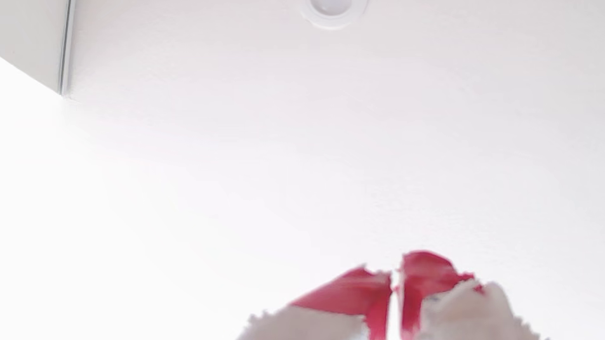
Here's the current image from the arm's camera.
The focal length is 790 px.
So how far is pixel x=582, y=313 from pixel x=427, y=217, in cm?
Around 17.3 cm, point to point.
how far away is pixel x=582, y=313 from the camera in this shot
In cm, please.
About 67.3 cm.
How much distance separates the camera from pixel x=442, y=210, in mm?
It's 707 mm away.
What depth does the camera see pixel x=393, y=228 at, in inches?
That's 27.8 in.
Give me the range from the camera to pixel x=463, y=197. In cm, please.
Its depth is about 70.8 cm.
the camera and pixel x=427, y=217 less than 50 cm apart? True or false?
false
